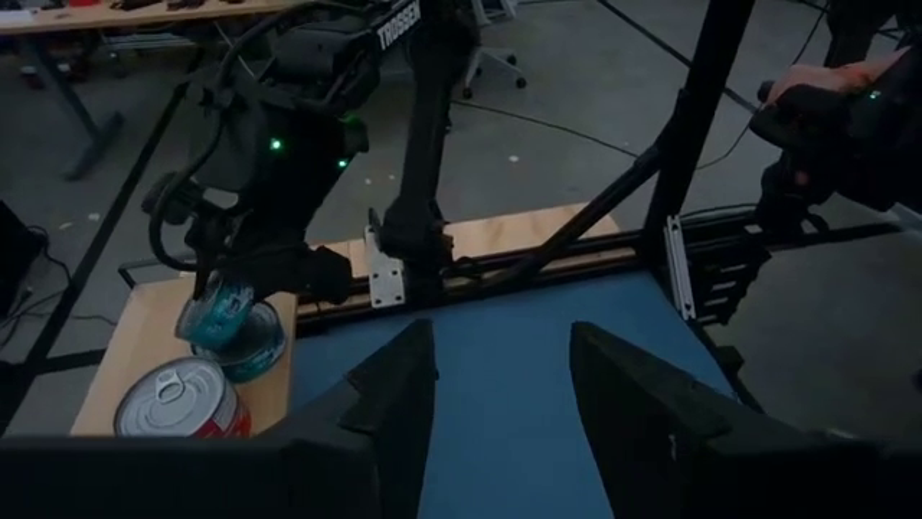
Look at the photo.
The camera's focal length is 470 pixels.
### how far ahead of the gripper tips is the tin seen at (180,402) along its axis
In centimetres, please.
21.5cm

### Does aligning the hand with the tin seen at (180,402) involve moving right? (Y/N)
N

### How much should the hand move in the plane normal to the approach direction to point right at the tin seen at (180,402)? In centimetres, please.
left by 24.0cm, then down by 17.8cm

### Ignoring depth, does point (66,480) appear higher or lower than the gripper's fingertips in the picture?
lower

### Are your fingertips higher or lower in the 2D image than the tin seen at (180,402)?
higher

